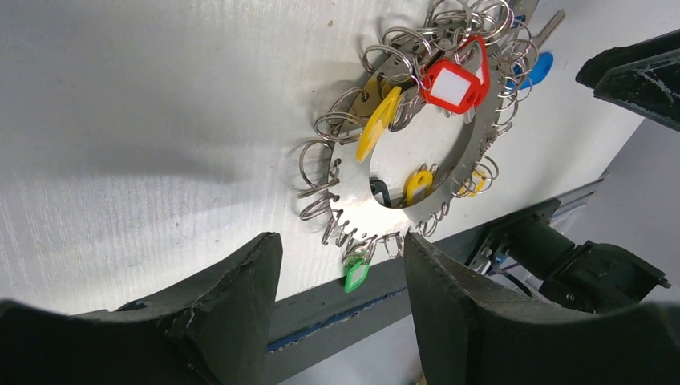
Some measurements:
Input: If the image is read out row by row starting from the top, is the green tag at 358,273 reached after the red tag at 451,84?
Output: yes
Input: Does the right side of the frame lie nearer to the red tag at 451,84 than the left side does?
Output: yes
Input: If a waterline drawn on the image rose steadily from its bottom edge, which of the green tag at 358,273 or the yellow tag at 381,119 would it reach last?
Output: the yellow tag
